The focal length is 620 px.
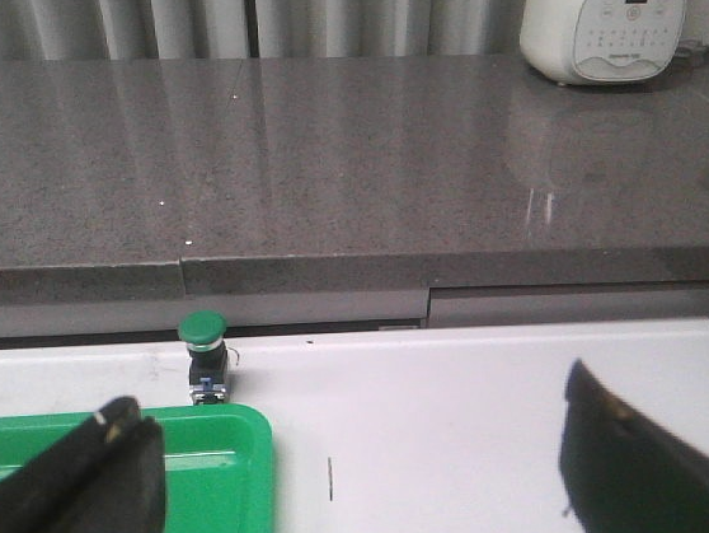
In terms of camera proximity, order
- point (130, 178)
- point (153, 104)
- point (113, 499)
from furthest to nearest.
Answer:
point (153, 104) → point (130, 178) → point (113, 499)

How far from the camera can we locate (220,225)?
60.3 cm

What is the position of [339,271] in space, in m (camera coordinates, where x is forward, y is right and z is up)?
(0.569, -0.013, -0.005)

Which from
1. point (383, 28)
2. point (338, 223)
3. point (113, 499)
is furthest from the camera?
point (383, 28)

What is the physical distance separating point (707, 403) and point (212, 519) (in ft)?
1.36

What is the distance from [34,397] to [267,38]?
746mm

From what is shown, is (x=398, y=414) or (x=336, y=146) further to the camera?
(x=336, y=146)

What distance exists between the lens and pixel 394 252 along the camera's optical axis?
564 mm

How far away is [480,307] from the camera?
620mm

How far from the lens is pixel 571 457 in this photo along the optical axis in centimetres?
11.2

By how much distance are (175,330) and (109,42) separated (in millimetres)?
680

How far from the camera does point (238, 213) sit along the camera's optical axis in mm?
622

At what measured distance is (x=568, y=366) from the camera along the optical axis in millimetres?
579

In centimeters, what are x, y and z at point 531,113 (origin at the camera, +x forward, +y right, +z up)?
(86.2, 24.2, 20.8)

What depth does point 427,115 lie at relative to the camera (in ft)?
2.82

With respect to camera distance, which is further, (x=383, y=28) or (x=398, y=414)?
(x=383, y=28)

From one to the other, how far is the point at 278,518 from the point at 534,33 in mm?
810

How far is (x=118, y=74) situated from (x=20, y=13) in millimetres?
225

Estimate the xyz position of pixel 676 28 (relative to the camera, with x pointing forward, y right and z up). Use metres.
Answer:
(0.875, 0.443, 0.327)

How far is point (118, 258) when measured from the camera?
0.55m

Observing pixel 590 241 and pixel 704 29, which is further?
pixel 704 29

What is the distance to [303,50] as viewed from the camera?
3.627 ft

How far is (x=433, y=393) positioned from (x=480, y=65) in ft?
2.26
